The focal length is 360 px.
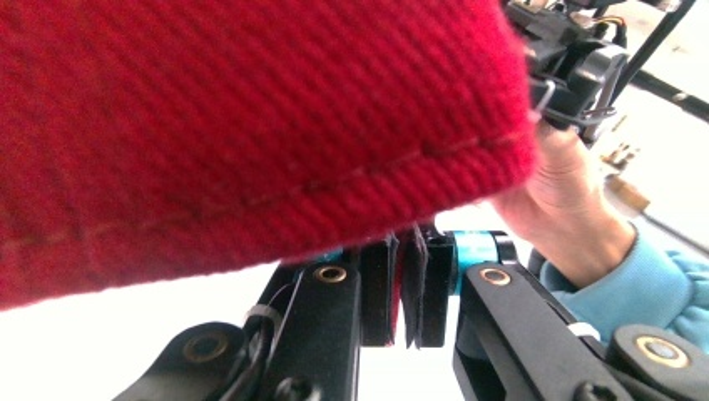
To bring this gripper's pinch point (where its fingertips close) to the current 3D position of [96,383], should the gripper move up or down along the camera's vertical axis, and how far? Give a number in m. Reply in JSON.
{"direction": "down", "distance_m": 0.085}

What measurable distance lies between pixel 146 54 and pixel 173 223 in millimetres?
33

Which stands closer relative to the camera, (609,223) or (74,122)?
(74,122)

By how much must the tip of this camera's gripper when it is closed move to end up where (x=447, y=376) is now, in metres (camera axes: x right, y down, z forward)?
(0.065, 0.135, 0.179)

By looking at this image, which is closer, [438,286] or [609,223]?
[438,286]

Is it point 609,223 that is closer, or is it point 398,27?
point 398,27

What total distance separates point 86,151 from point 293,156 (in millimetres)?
40

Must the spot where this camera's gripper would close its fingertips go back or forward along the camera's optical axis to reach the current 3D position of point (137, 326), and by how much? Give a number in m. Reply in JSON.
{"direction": "forward", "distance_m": 0.102}

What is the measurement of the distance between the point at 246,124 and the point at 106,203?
0.107ft

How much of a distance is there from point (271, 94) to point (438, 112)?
3.4cm

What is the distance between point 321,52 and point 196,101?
0.03 meters

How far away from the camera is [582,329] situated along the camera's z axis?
6.1cm

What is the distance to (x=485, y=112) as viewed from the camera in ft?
0.25

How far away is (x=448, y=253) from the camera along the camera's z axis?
3.16 inches

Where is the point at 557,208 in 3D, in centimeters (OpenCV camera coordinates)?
(13.0, 0.5, 23.1)

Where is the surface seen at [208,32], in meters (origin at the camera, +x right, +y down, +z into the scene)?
(-0.028, -0.032, 0.068)

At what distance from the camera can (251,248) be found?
77 mm

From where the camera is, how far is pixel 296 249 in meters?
0.08

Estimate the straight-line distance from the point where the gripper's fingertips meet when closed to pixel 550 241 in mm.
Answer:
181

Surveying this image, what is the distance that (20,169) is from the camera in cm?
6.9

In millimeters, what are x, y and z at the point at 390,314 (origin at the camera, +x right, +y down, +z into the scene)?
(9, 28, 89)

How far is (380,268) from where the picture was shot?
0.09m

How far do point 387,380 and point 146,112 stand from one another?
0.25 meters

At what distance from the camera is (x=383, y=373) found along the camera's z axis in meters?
0.27

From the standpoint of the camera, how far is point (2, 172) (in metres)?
0.07
